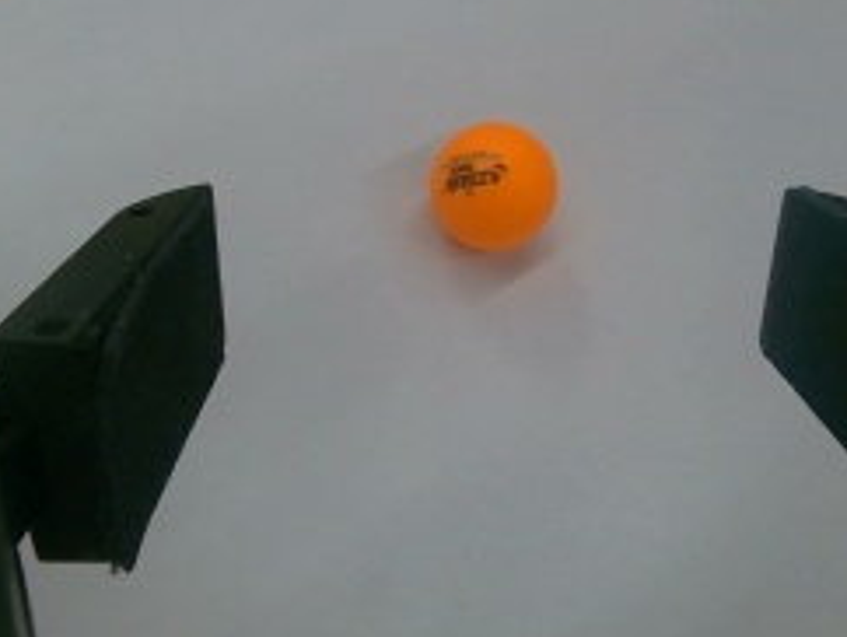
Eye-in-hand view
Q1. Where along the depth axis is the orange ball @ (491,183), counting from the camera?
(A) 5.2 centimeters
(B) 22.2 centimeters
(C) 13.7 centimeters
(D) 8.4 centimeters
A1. B

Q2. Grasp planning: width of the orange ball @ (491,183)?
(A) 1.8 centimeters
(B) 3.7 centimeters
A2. B

